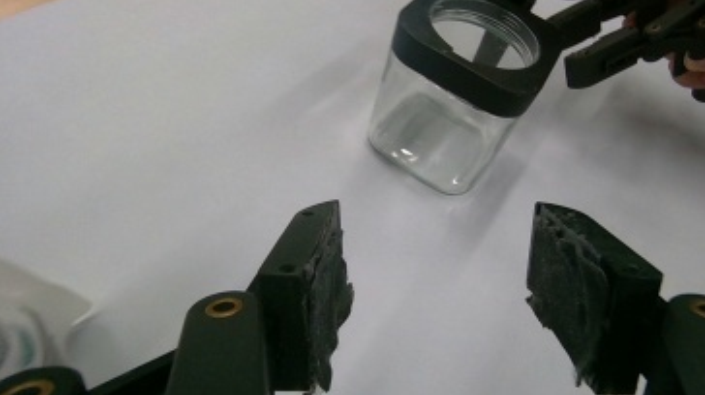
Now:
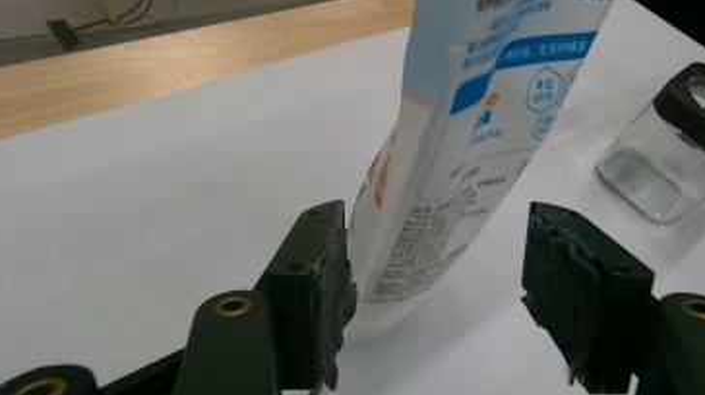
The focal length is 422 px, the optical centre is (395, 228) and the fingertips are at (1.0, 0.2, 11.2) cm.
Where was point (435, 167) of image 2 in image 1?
out of view
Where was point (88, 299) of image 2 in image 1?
out of view
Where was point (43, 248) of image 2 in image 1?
out of view
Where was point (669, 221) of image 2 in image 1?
[465, 189]
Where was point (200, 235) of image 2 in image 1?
out of view
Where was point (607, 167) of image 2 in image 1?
[385, 132]
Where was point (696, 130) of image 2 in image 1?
[447, 76]
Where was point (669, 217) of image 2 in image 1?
[466, 183]
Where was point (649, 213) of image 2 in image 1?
[440, 184]
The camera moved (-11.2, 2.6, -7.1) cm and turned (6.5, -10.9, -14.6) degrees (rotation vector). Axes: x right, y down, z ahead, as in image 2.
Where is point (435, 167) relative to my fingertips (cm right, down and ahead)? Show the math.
Same point in image 1: out of view, so can't triangulate
Depth by eye: about 11.3 cm
Right of the camera = (x - centre x) * depth / focal length = (435 - 395) * 11.3 / 422 = 1.1 cm
Down from the camera = (y - centre y) * depth / focal length = (167 - 228) * 11.3 / 422 = -1.6 cm
From the fingertips = (right, down, depth) - fingertips = (1.1, -1.6, 11.3) - (1.0, 0.2, 11.2) = (0.1, -1.8, 0.1) cm
Between the fingers? maybe
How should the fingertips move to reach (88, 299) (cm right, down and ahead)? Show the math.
Same point in image 1: out of view, so can't triangulate
Depth by eye: about 19.1 cm
Right of the camera: about -14.1 cm
Down from the camera: about 3.2 cm
From the fingertips = (right, down, depth) - fingertips = (-14.1, 3.2, 19.1) - (1.0, 0.2, 11.2) = (-15.1, 3.0, 7.9) cm
Between the fingers? no
